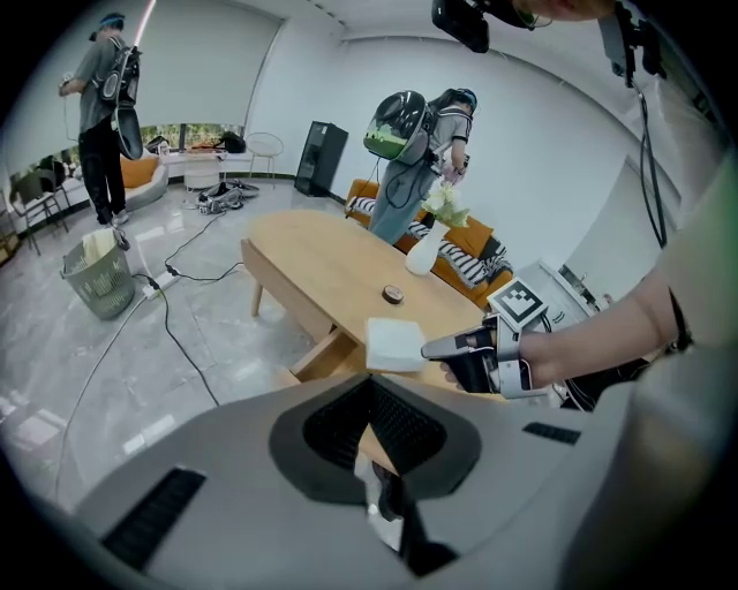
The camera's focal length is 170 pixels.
Q1. Work out how far the drawer is from the camera's viewpoint.
A1. 32.9 cm

